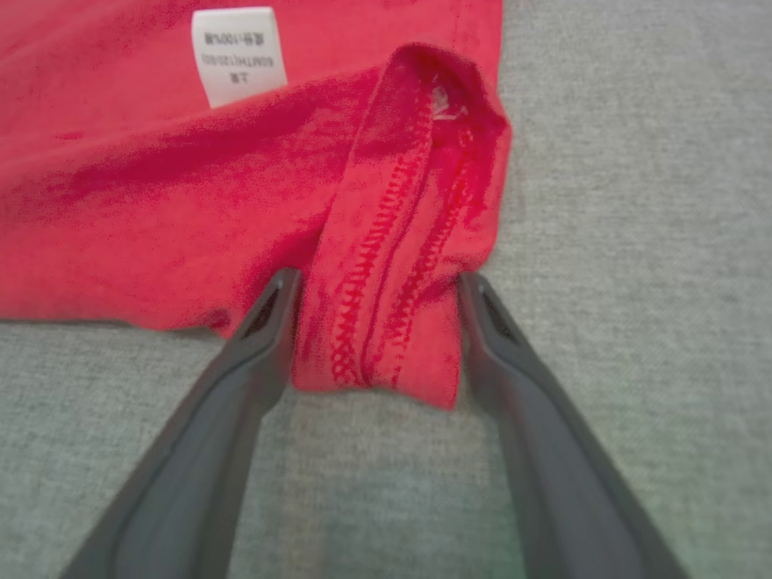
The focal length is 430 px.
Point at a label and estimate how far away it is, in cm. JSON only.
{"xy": [235, 40], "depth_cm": 10.7}
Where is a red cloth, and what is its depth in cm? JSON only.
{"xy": [48, 191], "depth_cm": 11.9}
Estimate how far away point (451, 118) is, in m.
0.115
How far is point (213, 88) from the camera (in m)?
0.116
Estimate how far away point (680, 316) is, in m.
0.093
